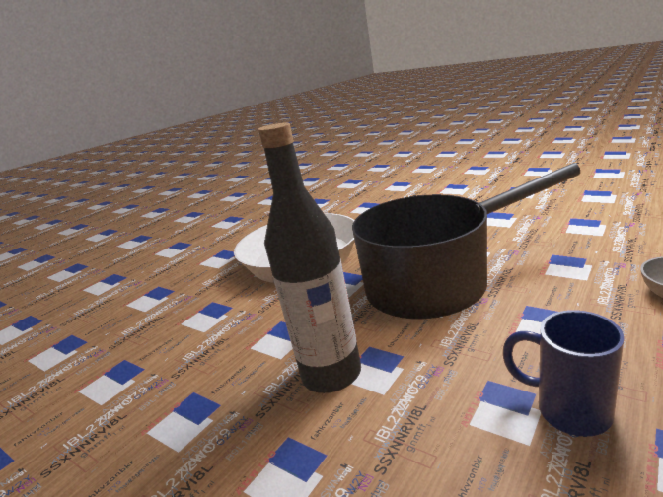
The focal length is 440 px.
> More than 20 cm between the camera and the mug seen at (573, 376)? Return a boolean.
true
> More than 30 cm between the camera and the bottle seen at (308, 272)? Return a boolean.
true
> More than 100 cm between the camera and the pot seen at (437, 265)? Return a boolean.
false
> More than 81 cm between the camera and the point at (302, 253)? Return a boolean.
false
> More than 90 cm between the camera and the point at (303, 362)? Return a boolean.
false
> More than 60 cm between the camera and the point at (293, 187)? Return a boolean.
false
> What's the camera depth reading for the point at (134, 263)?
99.9 cm
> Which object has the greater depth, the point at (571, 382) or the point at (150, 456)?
the point at (150, 456)
